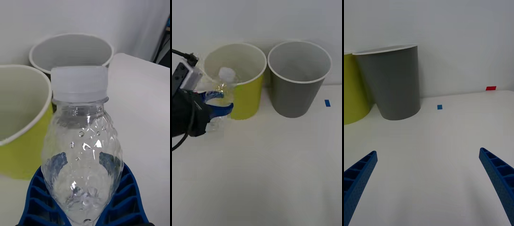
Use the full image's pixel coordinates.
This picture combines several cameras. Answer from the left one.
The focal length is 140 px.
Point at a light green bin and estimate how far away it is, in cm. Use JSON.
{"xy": [21, 141], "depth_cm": 20.7}
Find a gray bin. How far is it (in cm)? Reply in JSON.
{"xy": [71, 50], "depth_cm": 42.7}
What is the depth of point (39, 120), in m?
0.218
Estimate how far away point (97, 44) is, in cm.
39.9
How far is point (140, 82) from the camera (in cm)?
62.5
